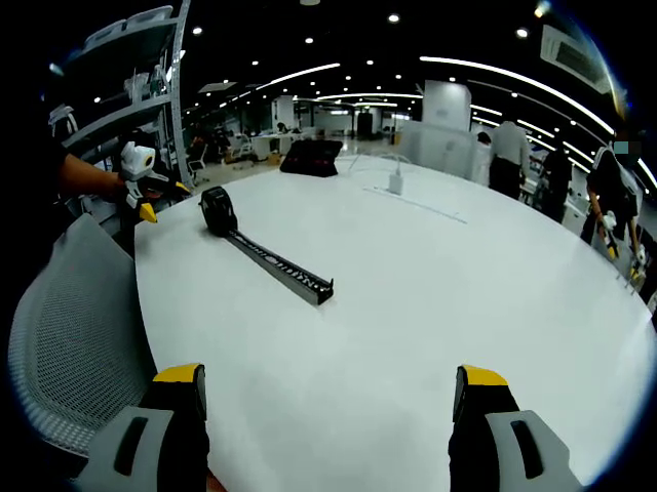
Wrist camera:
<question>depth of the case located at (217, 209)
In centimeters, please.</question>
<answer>34.5 centimeters</answer>
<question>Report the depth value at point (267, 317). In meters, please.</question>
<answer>0.217 meters</answer>
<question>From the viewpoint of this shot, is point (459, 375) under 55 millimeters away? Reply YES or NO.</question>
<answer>NO</answer>
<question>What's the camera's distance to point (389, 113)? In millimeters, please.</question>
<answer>4522 millimeters</answer>
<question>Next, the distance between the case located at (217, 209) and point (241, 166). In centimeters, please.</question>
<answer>420.0 centimeters</answer>
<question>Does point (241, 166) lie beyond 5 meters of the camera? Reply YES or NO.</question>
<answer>NO</answer>
